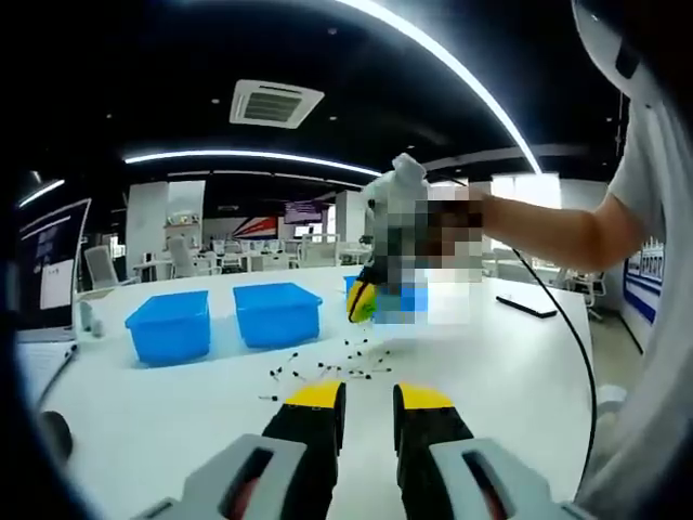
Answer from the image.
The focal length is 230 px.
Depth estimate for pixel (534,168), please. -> 2.984 meters
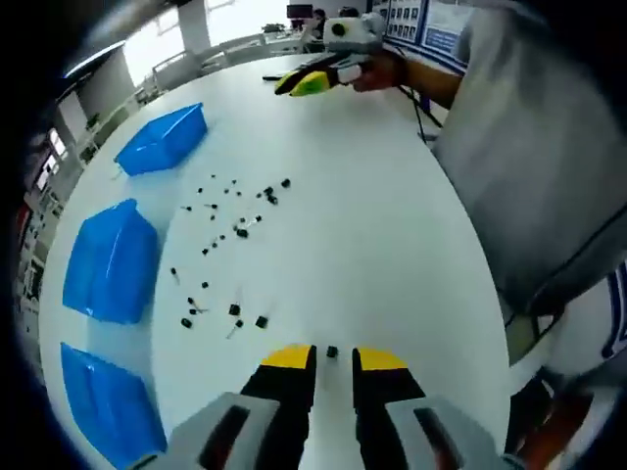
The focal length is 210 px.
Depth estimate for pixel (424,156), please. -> 0.230 meters
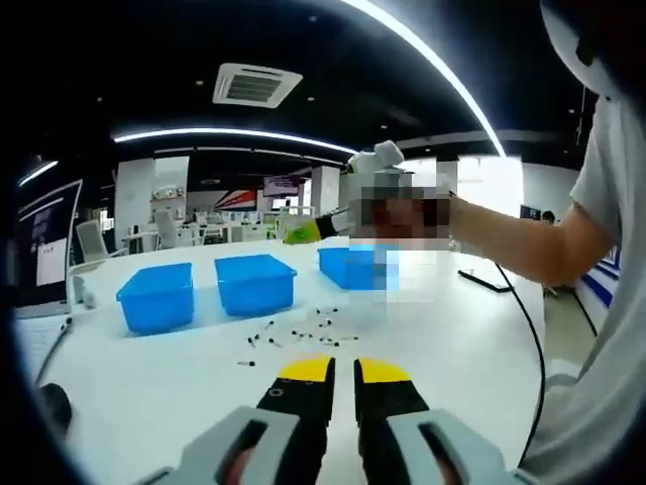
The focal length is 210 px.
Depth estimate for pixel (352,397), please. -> 0.151 meters
